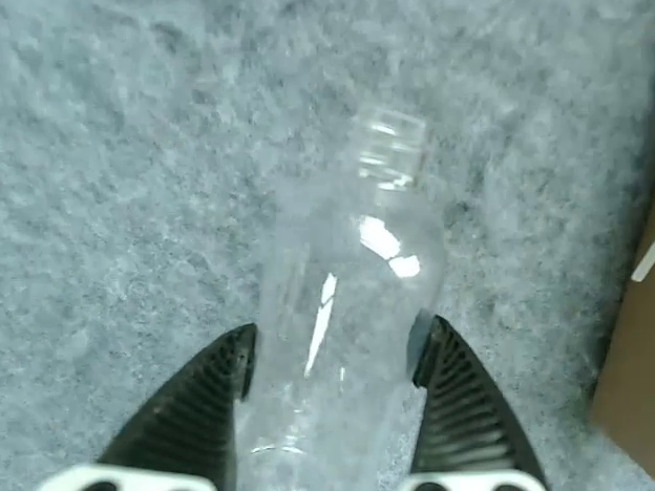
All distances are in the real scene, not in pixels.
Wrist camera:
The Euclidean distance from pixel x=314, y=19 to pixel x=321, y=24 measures 0.1in.
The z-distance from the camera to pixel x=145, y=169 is 6.1in.
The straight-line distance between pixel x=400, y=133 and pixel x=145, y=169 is 3.3in.
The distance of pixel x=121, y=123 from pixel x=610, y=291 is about 7.1in.
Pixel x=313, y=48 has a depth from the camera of 6.0in.
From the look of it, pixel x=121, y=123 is 6.0in from the camera.
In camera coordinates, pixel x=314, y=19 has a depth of 5.9in.
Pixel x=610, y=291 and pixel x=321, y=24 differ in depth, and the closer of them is pixel x=321, y=24.
